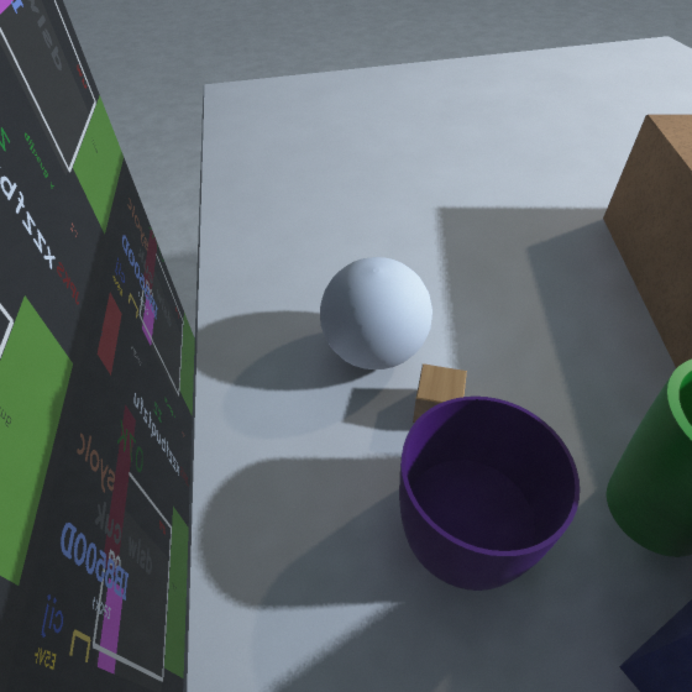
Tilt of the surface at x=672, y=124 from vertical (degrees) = 90°
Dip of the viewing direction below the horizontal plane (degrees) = 48°
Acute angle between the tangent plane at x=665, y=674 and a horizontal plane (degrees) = 90°
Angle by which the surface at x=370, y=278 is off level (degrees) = 11°
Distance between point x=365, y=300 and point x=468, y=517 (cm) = 10.9 cm
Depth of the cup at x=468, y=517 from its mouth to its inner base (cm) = 4.6 cm
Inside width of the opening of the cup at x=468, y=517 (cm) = 6.1 cm
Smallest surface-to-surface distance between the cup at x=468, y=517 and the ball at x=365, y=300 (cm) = 4.7 cm
